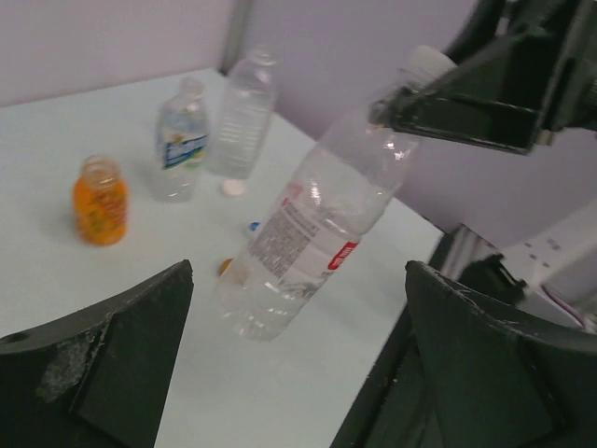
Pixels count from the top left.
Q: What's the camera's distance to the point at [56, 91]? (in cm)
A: 64.6 cm
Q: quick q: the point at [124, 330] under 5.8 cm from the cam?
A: no
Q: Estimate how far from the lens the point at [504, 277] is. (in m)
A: 0.505 m
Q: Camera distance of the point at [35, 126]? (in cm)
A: 58.0 cm
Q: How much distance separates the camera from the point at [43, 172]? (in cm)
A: 52.5 cm
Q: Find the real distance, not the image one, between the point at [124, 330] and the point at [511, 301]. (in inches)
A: 20.6 in
